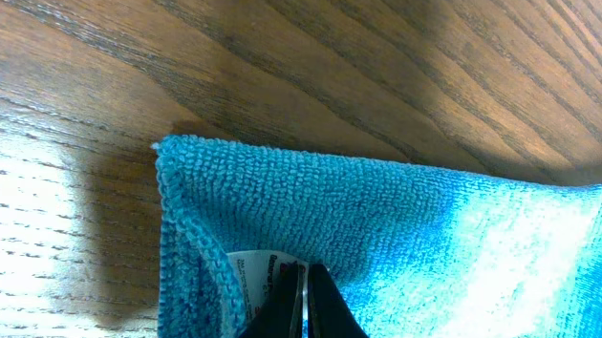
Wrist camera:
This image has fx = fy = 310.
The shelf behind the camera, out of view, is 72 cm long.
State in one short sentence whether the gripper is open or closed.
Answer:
The gripper looks closed, with its dark tips nearly together.
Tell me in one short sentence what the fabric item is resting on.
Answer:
The fabric is lying on a wood-grain surface.
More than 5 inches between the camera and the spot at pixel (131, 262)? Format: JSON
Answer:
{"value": false}
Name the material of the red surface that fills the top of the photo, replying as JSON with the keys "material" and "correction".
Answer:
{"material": "wood", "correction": "The surface is brown, not red."}
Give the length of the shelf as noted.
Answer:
72 cm
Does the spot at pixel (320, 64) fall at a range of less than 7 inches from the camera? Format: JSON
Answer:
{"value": true}
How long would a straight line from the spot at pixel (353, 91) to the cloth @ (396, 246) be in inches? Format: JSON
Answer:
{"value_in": 2.1}
